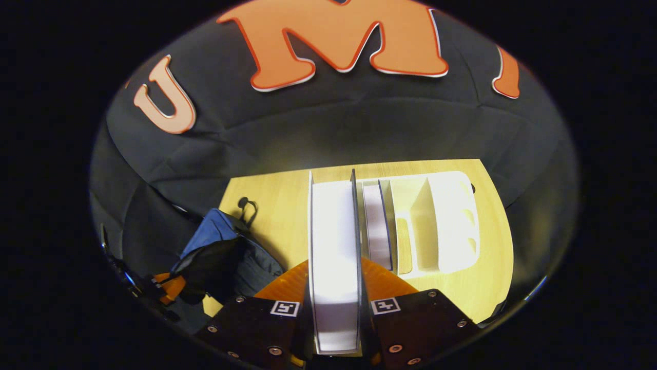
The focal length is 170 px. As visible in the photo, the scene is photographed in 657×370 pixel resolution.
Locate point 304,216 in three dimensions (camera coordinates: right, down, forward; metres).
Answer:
(-0.080, 0.098, 0.506)

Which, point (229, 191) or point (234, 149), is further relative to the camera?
point (229, 191)

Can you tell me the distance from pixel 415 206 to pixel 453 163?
1.108 feet

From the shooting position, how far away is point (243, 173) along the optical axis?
61.7 cm

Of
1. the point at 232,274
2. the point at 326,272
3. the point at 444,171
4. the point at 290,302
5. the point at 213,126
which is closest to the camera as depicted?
the point at 290,302

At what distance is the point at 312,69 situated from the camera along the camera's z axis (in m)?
0.196

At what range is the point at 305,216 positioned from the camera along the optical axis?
19.93 inches

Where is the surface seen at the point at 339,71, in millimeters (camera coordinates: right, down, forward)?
(16, -219, 202)

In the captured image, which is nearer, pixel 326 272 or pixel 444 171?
pixel 326 272

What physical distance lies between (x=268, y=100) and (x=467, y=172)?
689 mm

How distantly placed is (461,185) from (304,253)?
0.444 metres

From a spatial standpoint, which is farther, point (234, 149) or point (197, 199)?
point (197, 199)

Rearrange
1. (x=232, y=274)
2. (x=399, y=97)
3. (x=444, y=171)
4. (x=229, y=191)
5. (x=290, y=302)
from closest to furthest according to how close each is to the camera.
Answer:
(x=290, y=302) < (x=399, y=97) < (x=232, y=274) < (x=444, y=171) < (x=229, y=191)

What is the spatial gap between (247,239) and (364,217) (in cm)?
35.1

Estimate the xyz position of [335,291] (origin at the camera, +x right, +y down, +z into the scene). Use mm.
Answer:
(4, 75, 88)

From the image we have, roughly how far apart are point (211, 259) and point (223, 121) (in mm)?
373

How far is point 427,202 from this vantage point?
0.995ft

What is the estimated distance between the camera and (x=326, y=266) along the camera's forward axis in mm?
97

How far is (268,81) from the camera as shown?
215 millimetres

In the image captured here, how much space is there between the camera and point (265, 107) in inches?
11.05

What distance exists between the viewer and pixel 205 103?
230 millimetres

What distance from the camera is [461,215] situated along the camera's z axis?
0.807ft

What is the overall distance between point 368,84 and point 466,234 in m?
0.372
